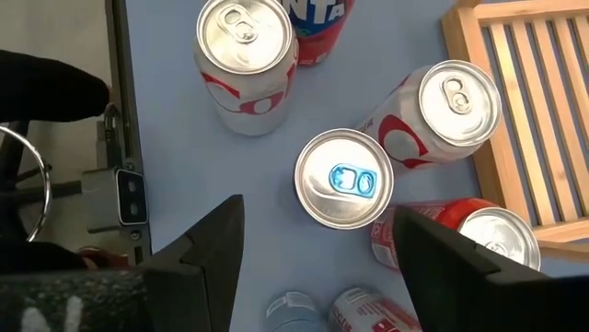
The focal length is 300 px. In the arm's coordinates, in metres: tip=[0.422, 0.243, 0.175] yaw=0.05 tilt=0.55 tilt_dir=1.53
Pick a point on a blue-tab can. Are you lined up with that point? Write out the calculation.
Blue-tab can: at (342, 179)
Going straight down, the gripper lands at: (316, 220)
Gap right in the picture ~ 0.014 m
Gap up in the picture ~ 0.020 m
Picture right, in the arm's axes = (cos(yaw), sin(yaw)) = (cos(0.05), sin(0.05)) = (0.999, 0.050)
Picture up, in the arm's axes = (-sin(yaw), cos(yaw)) = (-0.050, 0.999)
Move = gap right * picture right + gap up * picture up = 0.014 * (0.999, 0.050) + 0.020 * (-0.050, 0.999) = (0.013, 0.021) m
Goal = tip + move = (0.422, 0.243) + (0.013, 0.021) = (0.435, 0.264) m
Length of the move = sqrt(0.013**2 + 0.021**2) = 0.025 m
Lined up (within 0.02 m)? 0.025 >= 0.02, so no
